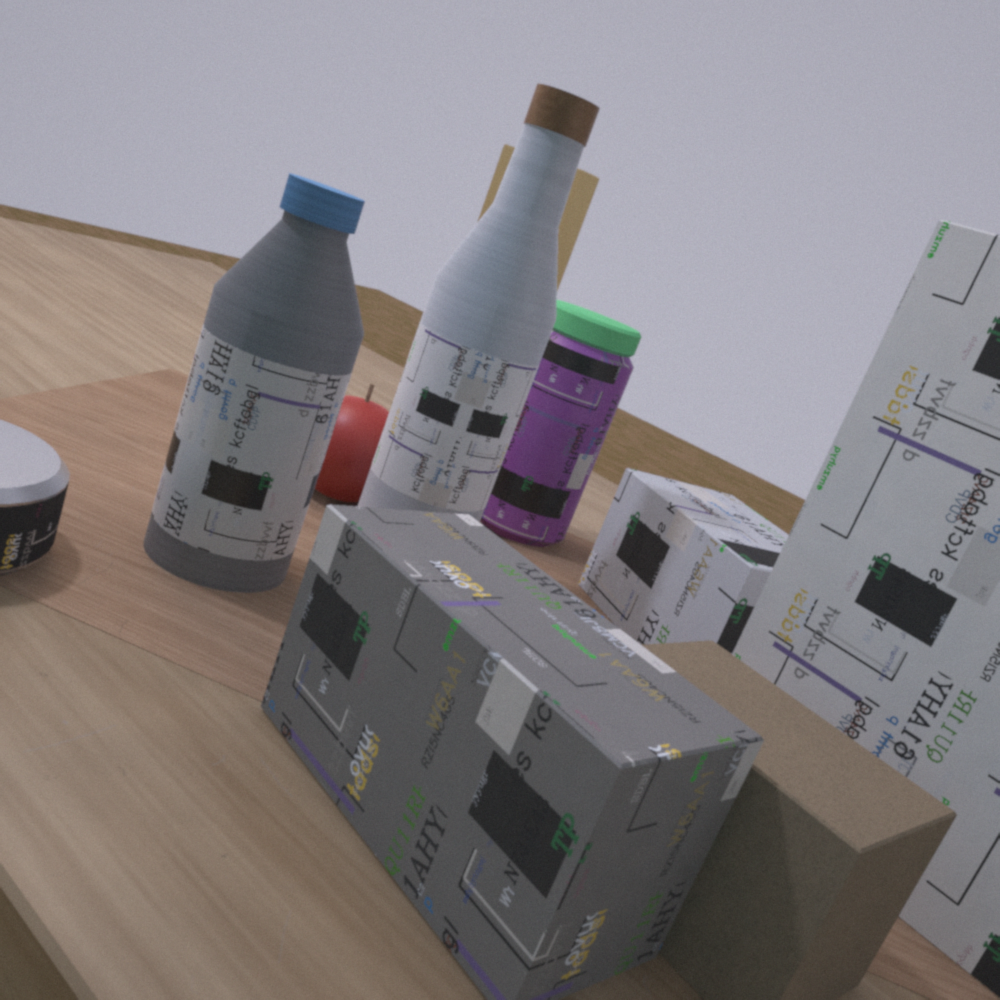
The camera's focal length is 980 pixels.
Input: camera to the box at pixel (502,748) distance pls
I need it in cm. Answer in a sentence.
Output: That's 24.4cm.
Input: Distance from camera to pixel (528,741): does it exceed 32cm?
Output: Nope
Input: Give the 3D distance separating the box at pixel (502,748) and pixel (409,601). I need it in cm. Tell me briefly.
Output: ~5.2cm
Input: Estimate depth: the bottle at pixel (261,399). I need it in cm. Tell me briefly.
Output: About 37.0cm from the camera.
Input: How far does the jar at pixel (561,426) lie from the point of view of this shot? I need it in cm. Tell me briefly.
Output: Estimated at 55.9cm.
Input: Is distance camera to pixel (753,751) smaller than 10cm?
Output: Nope
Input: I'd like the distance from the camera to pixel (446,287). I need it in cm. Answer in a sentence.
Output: That's 44.2cm.
